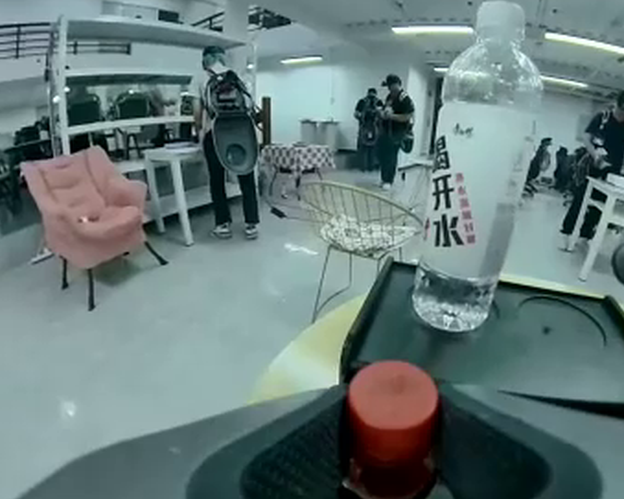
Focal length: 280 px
Prompt: How much distance separates the camera from the box seen at column 562, row 354? No need to be exact. Write numbers in words.
Response: fourteen centimetres

Prompt: Who's farther from the camera here, the large bottle seen at column 472, row 186 or the point at column 529, row 242?
Response: the point at column 529, row 242

Prompt: Say the depth of the point at column 361, row 326. No need to be exact. Write numbers in words.
Response: nineteen centimetres

Prompt: How far is the point at column 610, row 81 from me, looking through this camera? No need to be exact. Write numbers in words.
Response: two hundred ninety-eight centimetres

